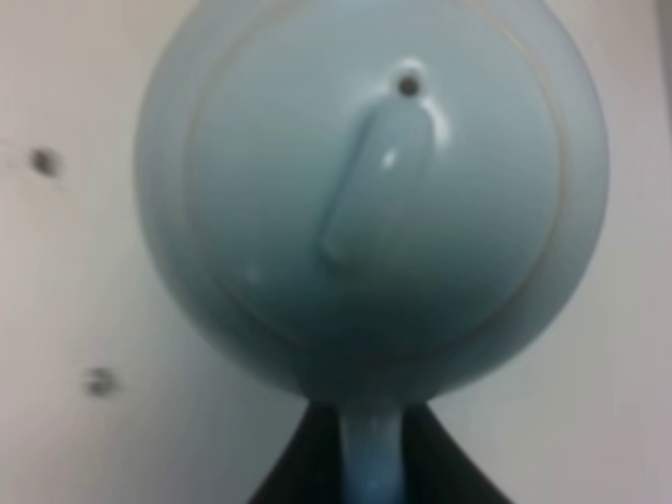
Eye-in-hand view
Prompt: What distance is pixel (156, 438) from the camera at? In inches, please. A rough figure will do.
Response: 10 in

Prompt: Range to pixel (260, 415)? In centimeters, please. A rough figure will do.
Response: 27 cm

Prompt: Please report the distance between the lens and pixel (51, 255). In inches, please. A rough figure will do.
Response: 9 in

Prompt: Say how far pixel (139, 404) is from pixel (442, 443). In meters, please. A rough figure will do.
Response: 0.18 m

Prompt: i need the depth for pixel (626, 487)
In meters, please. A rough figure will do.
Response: 0.35 m

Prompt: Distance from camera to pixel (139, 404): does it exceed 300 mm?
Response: no

